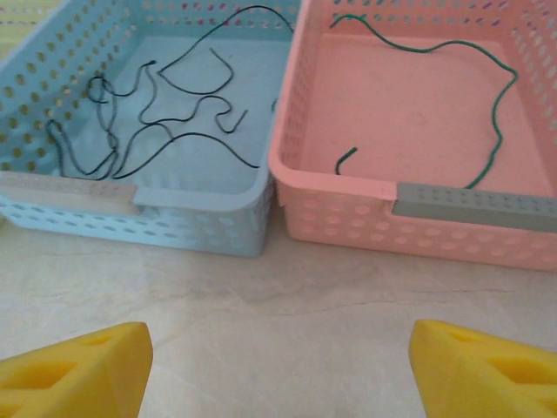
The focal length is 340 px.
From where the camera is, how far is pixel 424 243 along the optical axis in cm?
21.2

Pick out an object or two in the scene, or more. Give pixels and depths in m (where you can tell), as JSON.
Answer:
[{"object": "dark green cable", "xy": [494, 123]}, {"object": "blue basket", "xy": [200, 209], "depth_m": 0.166}, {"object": "pink basket", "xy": [348, 205], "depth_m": 0.182}]

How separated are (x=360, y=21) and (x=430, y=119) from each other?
0.477 ft

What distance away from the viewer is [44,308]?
0.749ft

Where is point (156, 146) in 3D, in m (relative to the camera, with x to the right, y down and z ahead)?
(-0.104, -0.056, 0.300)

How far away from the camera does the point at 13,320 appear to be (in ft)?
0.74

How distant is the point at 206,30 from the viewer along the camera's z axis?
0.38 meters

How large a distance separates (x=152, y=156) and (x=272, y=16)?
0.667ft

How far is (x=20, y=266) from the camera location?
24.7cm

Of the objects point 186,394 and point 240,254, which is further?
point 240,254

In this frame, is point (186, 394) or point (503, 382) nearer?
point (503, 382)

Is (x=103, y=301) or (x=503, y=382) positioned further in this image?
(x=103, y=301)

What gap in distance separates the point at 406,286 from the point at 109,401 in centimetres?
19.3

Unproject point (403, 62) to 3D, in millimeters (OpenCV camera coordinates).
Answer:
(132, -152, 349)

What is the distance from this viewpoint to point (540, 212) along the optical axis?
153mm

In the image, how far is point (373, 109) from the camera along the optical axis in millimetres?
313

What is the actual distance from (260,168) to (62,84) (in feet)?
0.75

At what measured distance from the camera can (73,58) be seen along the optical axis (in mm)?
302
